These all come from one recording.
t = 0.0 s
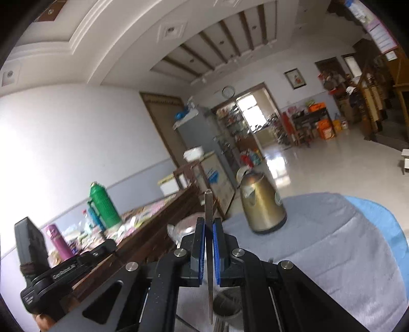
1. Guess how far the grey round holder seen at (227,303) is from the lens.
The estimated depth of the grey round holder seen at (227,303) from the camera is 0.8 ft.
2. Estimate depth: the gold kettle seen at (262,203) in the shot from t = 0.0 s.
The range from the camera to the gold kettle seen at (262,203) in the shot from t = 0.0 s is 1.6 ft.
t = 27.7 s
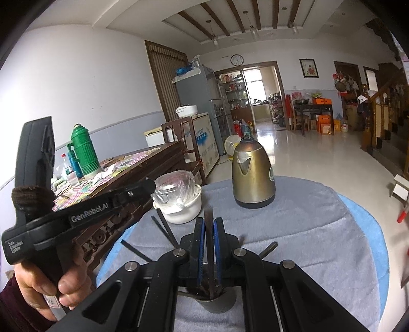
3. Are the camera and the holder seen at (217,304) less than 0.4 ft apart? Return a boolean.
false
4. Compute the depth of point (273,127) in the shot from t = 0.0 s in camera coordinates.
Point (273,127) in the shot from t = 0.0 s is at a depth of 14.0 ft.
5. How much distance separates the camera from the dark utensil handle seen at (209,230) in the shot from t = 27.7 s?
The z-distance from the camera to the dark utensil handle seen at (209,230) in the shot from t = 27.7 s is 0.4 ft.
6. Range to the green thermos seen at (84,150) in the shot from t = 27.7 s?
By my estimate, the green thermos seen at (84,150) in the shot from t = 27.7 s is 2.2 ft from the camera.
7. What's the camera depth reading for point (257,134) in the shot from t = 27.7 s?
Seen from the camera, point (257,134) in the shot from t = 27.7 s lies at a depth of 12.6 ft.
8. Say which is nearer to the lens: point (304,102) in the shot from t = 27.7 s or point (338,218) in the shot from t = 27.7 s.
Between point (304,102) in the shot from t = 27.7 s and point (338,218) in the shot from t = 27.7 s, the one closer to the camera is point (338,218) in the shot from t = 27.7 s.
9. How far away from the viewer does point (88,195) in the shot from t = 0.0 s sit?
Point (88,195) in the shot from t = 0.0 s is at a depth of 4.1 ft.
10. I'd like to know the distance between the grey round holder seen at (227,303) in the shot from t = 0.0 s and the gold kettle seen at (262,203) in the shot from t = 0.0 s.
The actual distance between the grey round holder seen at (227,303) in the shot from t = 0.0 s and the gold kettle seen at (262,203) in the shot from t = 0.0 s is close to 1.1 ft.
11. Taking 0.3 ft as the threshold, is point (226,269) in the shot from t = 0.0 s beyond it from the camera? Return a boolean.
false
